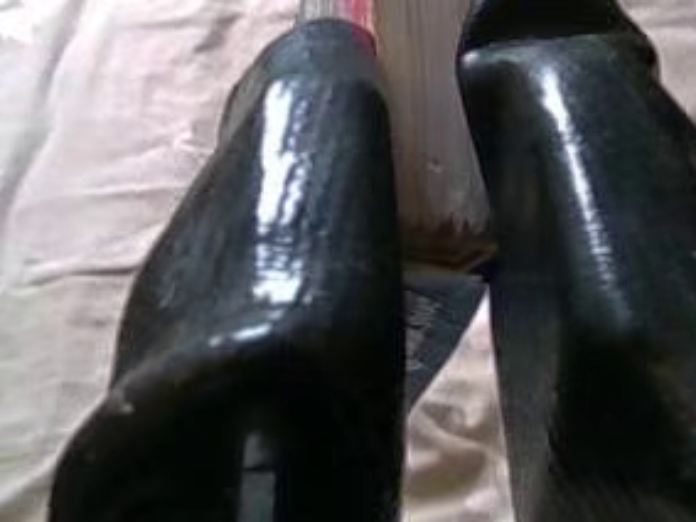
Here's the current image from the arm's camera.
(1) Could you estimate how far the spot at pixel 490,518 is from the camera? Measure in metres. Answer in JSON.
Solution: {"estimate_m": 0.484}
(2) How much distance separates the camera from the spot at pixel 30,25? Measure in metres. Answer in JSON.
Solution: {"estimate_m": 0.850}
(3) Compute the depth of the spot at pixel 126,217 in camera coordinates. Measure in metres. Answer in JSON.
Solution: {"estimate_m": 0.672}
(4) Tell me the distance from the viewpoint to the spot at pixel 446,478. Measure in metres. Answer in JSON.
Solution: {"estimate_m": 0.502}
